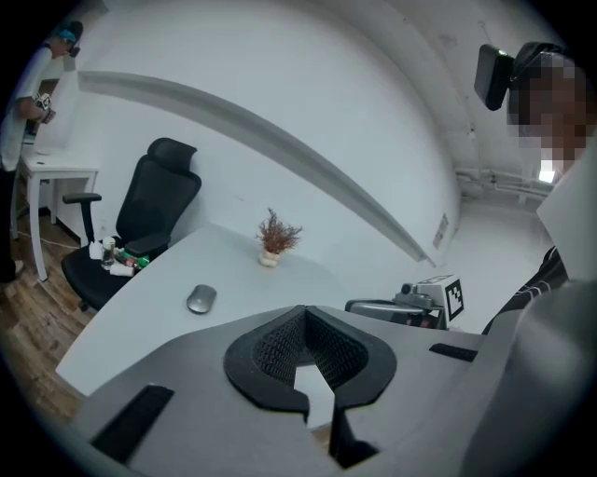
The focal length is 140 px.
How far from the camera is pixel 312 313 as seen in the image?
0.096m

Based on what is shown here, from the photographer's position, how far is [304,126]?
0.747 metres

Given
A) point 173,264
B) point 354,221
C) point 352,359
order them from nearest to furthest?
point 352,359
point 173,264
point 354,221

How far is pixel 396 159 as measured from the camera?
1.050 m

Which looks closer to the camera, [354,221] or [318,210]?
[318,210]

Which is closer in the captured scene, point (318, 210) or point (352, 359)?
point (352, 359)

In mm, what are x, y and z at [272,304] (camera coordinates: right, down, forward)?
(-98, 224, 444)

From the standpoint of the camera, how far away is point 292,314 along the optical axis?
0.312 feet

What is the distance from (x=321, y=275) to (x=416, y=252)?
6.038 feet

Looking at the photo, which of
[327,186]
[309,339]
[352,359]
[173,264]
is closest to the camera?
[352,359]

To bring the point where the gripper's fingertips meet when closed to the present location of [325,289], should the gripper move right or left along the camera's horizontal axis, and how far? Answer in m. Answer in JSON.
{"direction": "right", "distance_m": 0.125}

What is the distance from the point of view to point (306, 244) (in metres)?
1.148

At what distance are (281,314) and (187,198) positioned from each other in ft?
2.932

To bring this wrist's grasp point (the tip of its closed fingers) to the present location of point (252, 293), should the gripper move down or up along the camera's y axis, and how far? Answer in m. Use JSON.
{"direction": "down", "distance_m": 0.134}

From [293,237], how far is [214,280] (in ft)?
1.339

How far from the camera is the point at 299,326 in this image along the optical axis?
0.095 metres

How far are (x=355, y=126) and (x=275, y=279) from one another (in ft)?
3.811

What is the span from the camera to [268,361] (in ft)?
0.207

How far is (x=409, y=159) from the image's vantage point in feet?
3.638

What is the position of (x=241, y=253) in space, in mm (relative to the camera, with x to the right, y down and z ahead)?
(-309, 83, 683)

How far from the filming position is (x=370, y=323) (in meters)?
0.076

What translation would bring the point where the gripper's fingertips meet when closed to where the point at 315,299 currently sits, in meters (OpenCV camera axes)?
(0.055, 0.230, 0.502)

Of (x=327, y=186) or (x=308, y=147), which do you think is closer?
(x=308, y=147)

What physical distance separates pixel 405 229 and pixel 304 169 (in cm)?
122.1

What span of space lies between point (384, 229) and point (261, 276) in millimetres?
1396

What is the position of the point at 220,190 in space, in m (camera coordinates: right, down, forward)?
(-0.538, -0.313, 0.835)

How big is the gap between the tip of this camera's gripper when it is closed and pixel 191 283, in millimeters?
396
